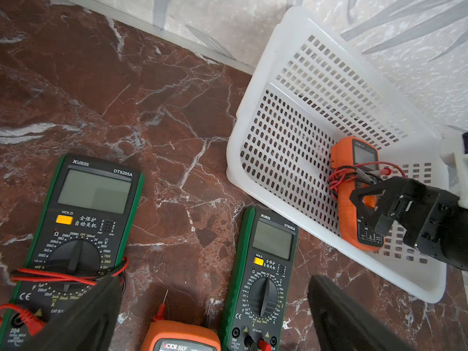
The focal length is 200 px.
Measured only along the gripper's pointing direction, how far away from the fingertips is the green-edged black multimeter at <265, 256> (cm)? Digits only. 12.8
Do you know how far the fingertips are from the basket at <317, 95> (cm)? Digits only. 36.8
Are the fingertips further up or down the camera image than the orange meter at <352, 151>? down
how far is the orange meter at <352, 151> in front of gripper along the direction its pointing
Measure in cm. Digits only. 25.2
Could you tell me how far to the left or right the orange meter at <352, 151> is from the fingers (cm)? right: 23.6
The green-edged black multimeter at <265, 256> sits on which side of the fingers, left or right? right
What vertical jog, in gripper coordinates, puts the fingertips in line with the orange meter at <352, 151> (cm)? down: 3.1
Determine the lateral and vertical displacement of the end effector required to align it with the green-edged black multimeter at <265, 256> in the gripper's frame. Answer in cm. right: 6.9, down: 12.5
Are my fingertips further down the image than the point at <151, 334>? no
